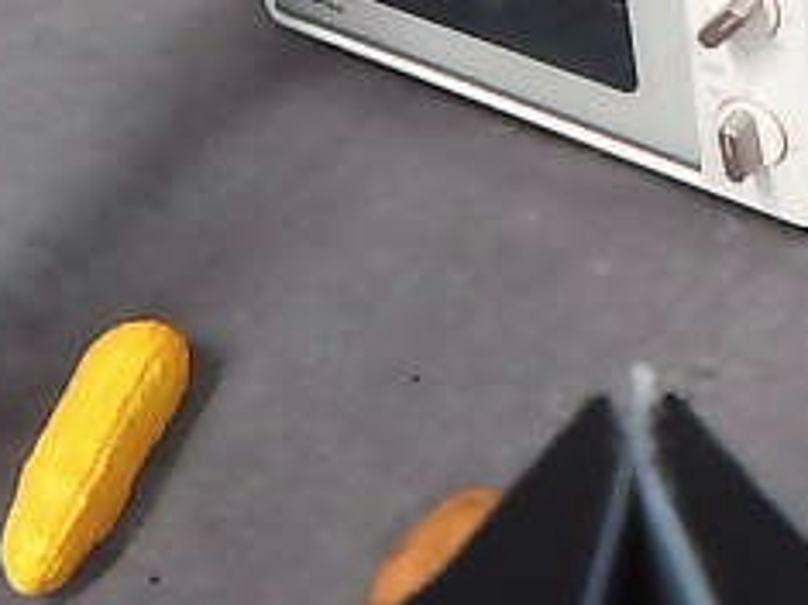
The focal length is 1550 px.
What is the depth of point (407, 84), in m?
0.875
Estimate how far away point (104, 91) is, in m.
0.894
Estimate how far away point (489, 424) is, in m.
0.697
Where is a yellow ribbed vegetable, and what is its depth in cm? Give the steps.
Location: (118, 403)
Endpoints: (17, 590), (161, 324)
Size in pixels = sqrt((161 - 17)**2 + (590 - 324)**2) = 302 px
True size ~ 12.7 cm
Distance from the camera = focal length * true size / size in pixels = 1550 * 12.7 / 302 = 65.2 cm
